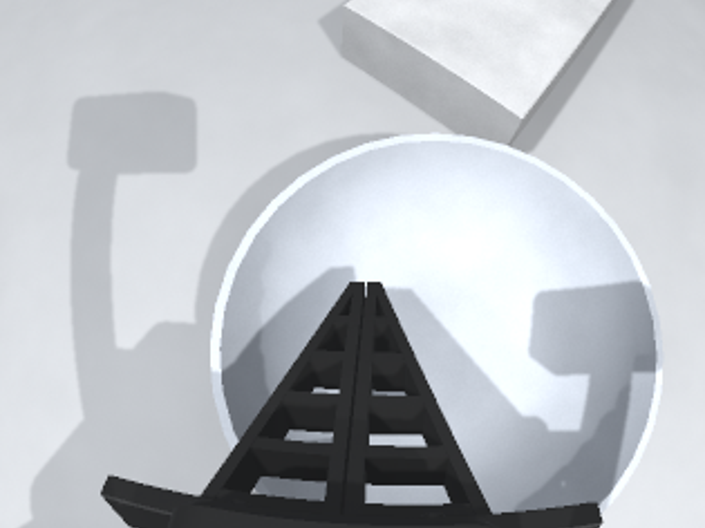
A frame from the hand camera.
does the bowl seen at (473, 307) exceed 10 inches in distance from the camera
No
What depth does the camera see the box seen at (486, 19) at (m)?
0.185 meters
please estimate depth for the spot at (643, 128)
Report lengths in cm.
21.3 centimeters
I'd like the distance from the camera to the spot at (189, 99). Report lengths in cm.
20.8 centimeters
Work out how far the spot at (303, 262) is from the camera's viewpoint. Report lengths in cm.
16.7 centimeters
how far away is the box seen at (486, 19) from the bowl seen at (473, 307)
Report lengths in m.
0.127 meters
